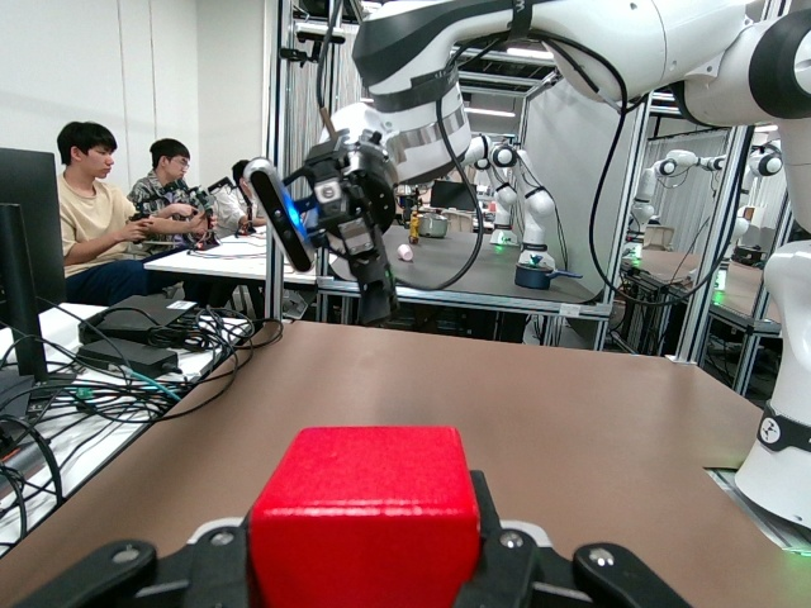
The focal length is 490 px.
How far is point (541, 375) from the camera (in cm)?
121.0
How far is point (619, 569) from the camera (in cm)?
10.1
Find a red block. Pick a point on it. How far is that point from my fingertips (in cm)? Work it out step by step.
Where the fingertips would meet: pixel (378, 495), depth ≈ 16.4 cm
Red block: pixel (364, 518), depth ≈ 10.4 cm
Forward = object depth - fingertip depth = 10.4 - 16.4 = -6.0 cm
Right of the fingertips ≈ 0.1 cm
Down from the fingertips ≈ -1.8 cm
Distance = √(forward² + right² + down²) = √((-6.0)² + 0.1² + (-1.8)²) = 6.3 cm
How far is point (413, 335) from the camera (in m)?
1.42
